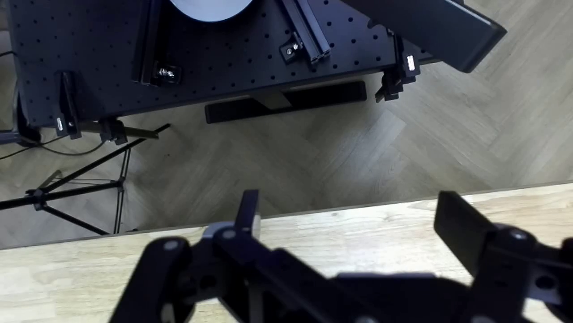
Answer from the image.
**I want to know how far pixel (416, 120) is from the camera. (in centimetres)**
about 124 centimetres

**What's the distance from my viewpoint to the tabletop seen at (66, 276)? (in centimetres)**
about 61 centimetres

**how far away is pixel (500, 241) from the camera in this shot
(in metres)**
about 0.11 metres

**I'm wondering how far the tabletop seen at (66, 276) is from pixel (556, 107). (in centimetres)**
about 155 centimetres

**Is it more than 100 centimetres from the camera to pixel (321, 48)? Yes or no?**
no

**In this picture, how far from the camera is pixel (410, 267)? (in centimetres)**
about 54 centimetres

